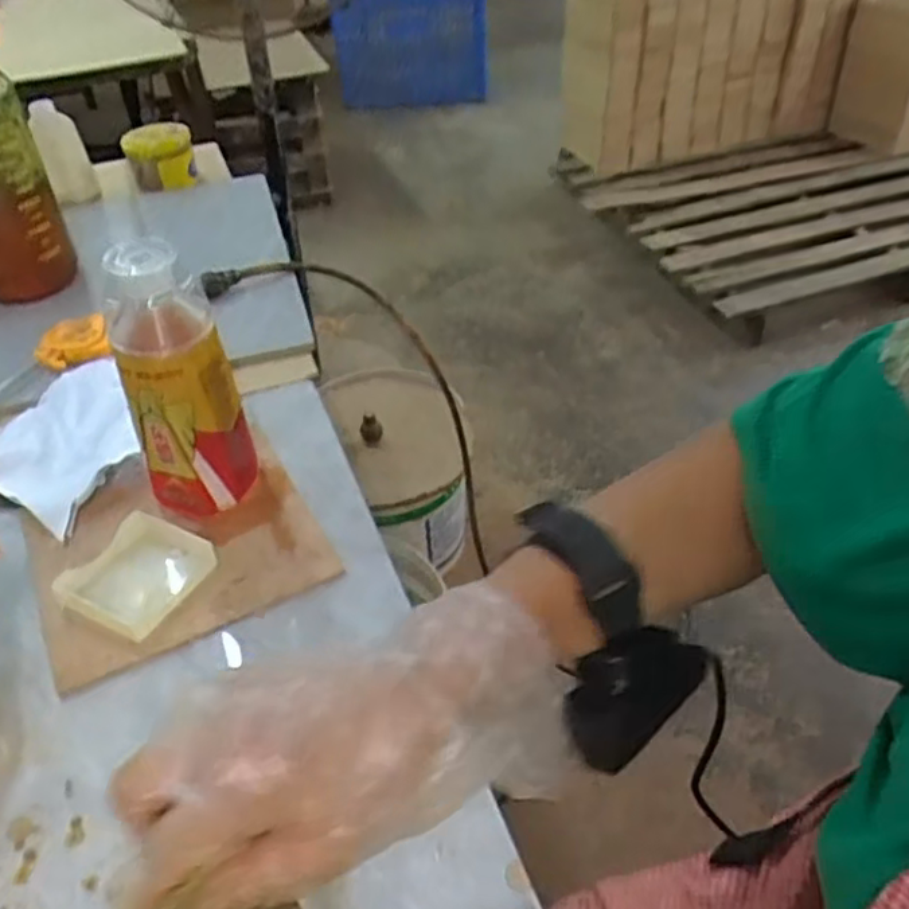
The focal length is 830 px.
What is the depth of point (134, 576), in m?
0.51
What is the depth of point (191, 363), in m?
0.51
